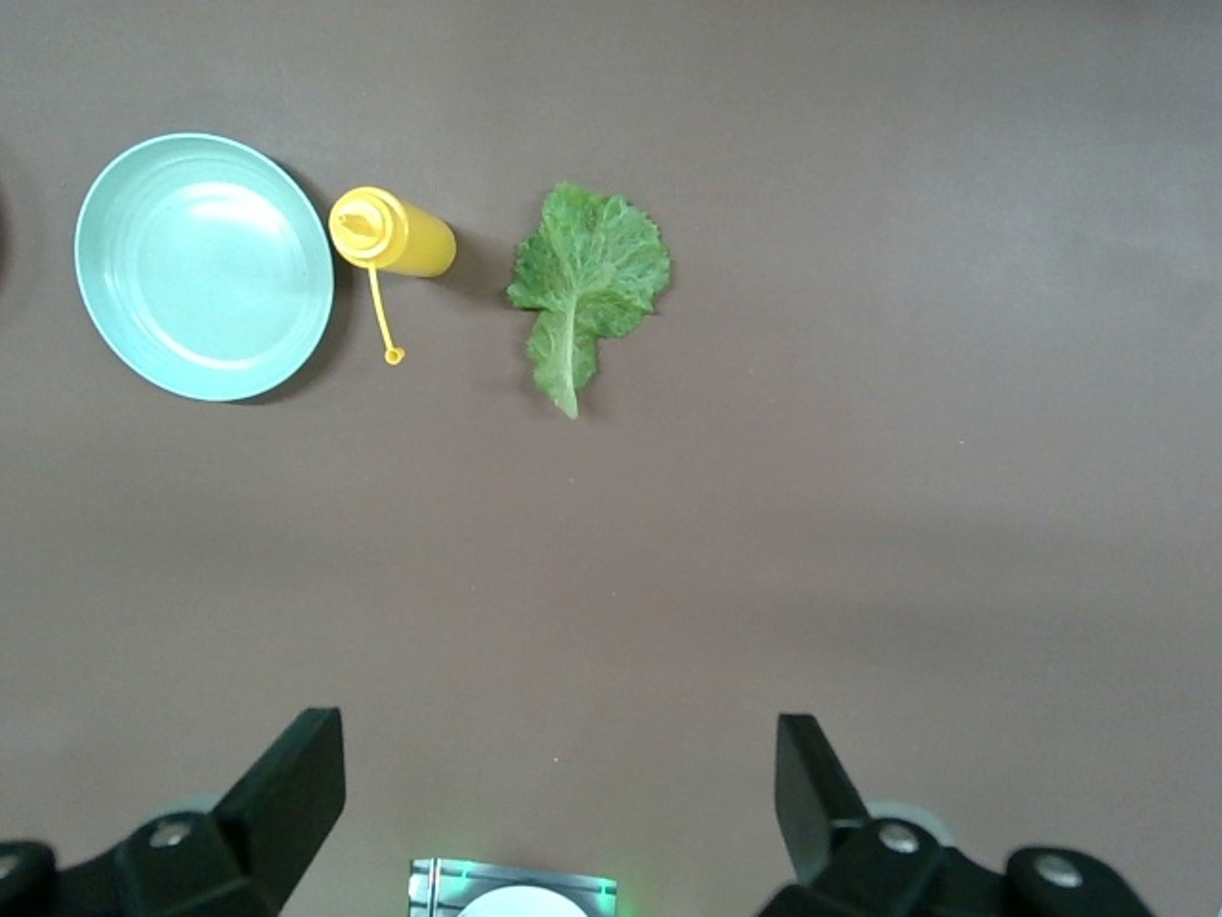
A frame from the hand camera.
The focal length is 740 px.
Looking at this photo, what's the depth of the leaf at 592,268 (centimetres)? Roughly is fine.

56 centimetres

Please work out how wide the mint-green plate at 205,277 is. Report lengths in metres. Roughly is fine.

0.20 metres

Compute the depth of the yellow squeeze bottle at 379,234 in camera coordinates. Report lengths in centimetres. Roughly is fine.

43 centimetres

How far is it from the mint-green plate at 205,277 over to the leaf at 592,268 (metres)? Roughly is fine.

0.31 metres

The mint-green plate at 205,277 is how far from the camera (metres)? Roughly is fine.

0.58 metres

